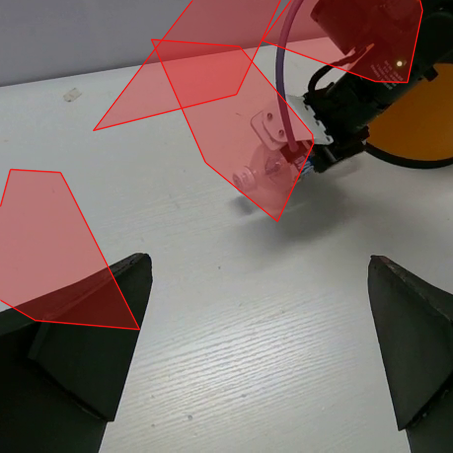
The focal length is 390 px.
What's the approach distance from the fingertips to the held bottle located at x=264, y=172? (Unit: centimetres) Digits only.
25.8
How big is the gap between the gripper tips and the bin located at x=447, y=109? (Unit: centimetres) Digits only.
43.9
